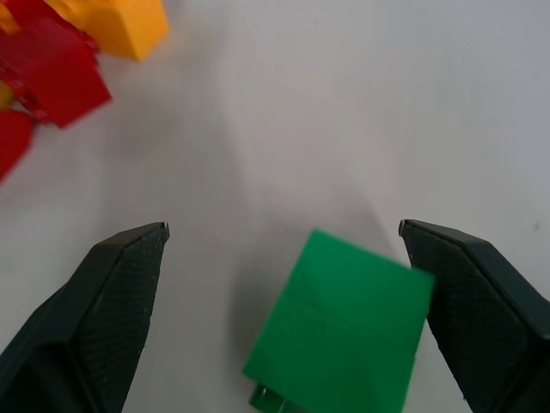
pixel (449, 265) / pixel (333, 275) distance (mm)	26
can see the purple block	no
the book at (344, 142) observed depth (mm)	book not visible
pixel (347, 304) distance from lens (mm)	80
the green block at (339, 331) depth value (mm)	77
